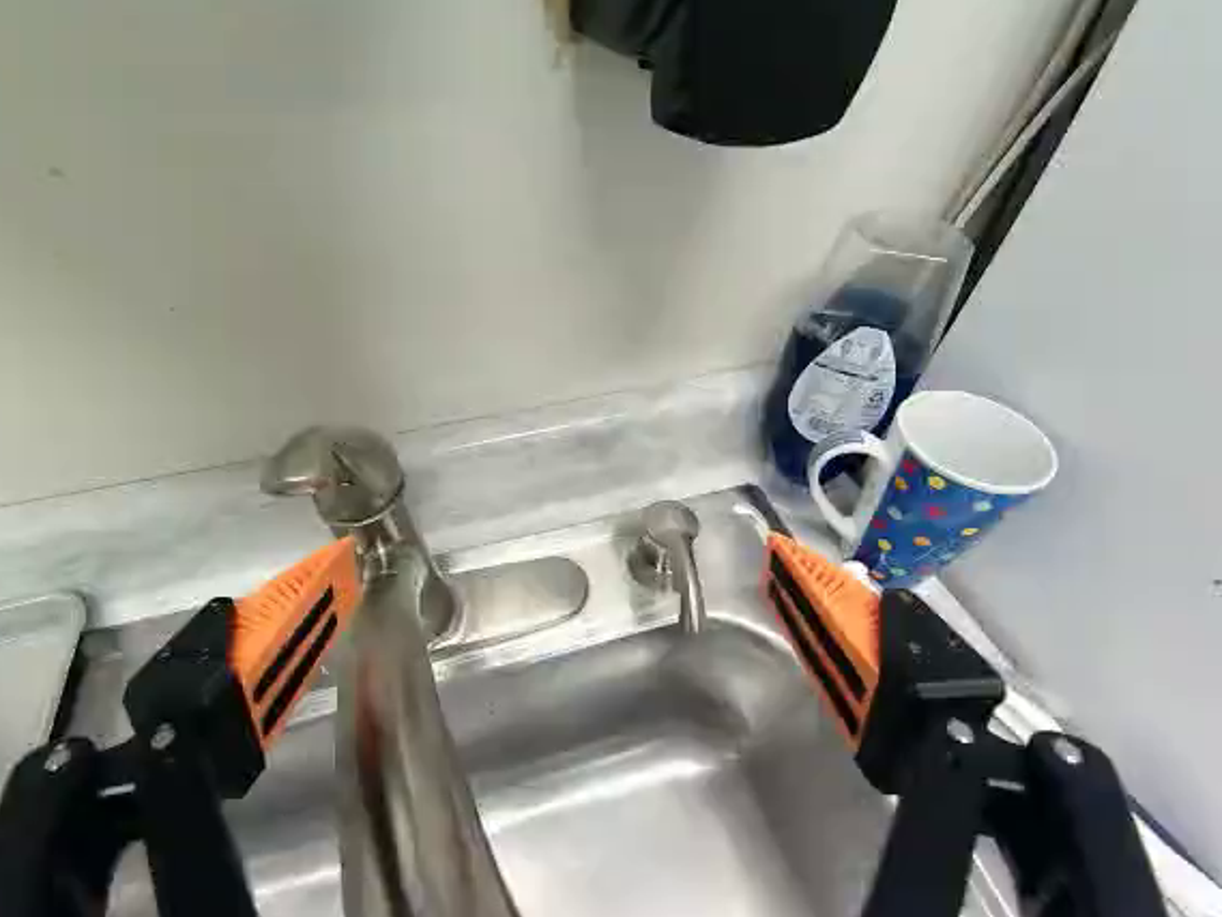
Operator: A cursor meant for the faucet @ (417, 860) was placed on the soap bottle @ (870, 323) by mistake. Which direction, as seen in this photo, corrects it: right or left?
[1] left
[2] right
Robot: [1]
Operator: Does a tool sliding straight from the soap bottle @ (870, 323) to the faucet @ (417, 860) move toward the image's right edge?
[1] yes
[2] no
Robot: [2]
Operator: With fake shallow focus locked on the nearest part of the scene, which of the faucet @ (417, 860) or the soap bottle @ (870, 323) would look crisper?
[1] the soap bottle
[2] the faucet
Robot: [2]
